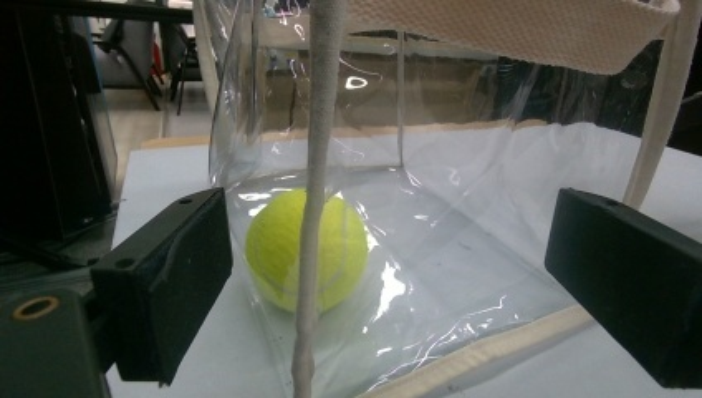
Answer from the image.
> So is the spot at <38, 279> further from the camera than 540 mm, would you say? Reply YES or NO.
YES
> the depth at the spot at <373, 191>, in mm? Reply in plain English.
The z-distance from the camera to the spot at <373, 191> is 350 mm.
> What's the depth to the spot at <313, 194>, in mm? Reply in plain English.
The range from the camera to the spot at <313, 194> is 102 mm.
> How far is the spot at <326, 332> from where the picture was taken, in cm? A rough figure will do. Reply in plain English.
The z-distance from the camera to the spot at <326, 332> is 19 cm.
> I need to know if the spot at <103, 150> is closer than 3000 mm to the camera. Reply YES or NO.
YES
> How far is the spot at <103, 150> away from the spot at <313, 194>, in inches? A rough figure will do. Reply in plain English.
Measured point to point, the spot at <103, 150> and the spot at <313, 194> are 61 in apart.
